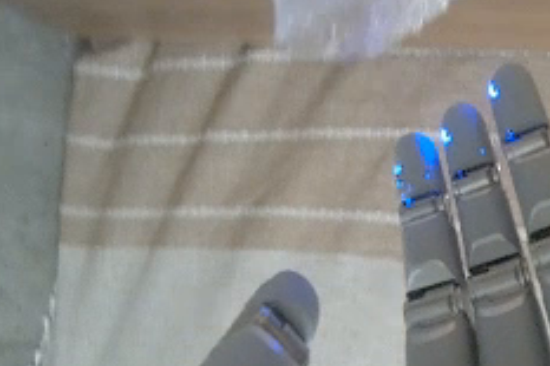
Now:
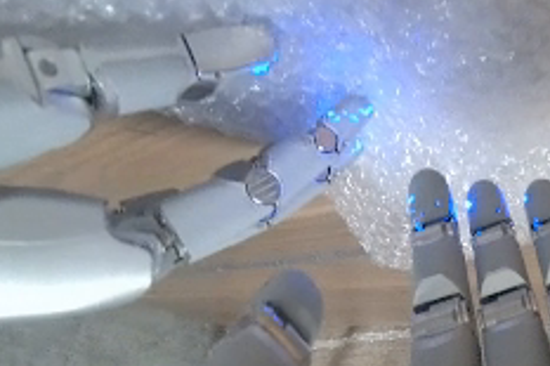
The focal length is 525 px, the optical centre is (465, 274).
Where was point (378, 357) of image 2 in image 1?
[276, 78]
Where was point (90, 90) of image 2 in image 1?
out of view
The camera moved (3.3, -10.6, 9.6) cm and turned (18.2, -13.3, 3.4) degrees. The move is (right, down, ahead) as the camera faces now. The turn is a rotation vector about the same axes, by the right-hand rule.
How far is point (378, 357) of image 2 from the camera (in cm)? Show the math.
Match in image 1: (276, 78)
Lens distortion: small, but non-square pixels can throw off triangulation
Estimated depth ≈ 78.9 cm
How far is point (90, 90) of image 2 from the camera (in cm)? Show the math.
Match in image 1: out of view, so can't triangulate
Estimated depth ≈ 17.0 cm
